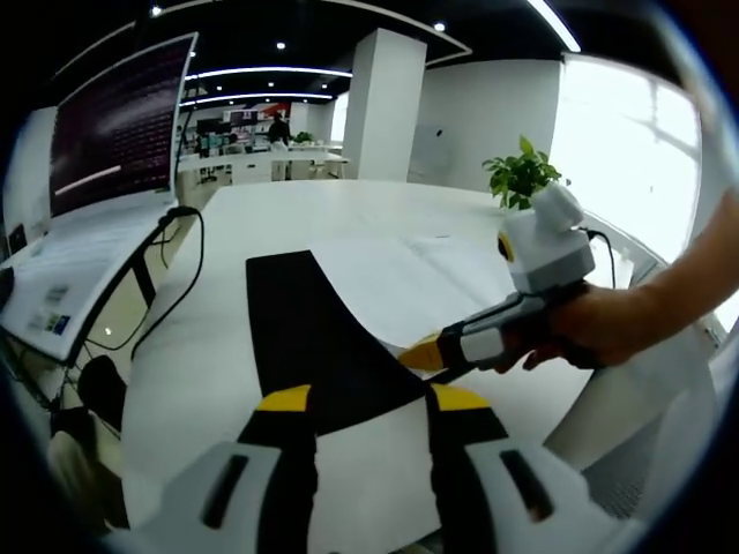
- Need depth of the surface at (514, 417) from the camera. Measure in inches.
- Around 7.4 inches.
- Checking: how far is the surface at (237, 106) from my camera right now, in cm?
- Estimated at 466.8 centimetres.
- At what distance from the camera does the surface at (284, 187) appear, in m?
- Roughly 0.880 metres.
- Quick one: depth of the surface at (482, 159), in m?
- Depth: 2.593 metres.
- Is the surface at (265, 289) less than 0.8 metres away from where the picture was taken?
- Yes.
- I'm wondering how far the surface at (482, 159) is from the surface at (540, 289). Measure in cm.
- ~314.4 centimetres
